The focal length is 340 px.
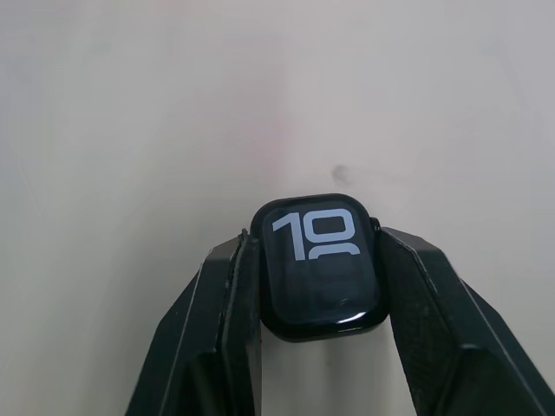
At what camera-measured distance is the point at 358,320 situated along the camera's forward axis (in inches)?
3.41

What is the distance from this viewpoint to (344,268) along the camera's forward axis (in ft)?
0.297

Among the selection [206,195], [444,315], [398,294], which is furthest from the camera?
[206,195]

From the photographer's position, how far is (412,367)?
2.87 inches

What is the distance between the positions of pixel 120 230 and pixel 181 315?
0.200 feet

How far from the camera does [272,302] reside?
3.49 inches

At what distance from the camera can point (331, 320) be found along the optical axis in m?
0.087

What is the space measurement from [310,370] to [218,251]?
0.148ft

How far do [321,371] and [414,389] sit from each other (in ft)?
0.101

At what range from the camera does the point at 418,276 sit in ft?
0.232

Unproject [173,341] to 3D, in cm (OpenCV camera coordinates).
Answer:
(-1.8, 2.3, 6.0)

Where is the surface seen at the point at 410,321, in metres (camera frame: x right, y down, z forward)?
(0.029, 0.025, 0.074)

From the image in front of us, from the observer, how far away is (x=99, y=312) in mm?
100

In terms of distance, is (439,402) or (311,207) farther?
(311,207)

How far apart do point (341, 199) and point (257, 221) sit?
0.081 feet

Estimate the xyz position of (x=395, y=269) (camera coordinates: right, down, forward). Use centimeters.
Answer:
(2.9, 1.5, 8.5)

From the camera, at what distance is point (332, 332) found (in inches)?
3.42

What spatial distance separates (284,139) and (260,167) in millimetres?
15

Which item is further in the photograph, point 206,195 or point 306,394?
point 206,195

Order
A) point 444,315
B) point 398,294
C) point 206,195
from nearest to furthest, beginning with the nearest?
point 444,315 < point 398,294 < point 206,195

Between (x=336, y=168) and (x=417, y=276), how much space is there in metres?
0.060

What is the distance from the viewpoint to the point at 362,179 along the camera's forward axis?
0.121 metres
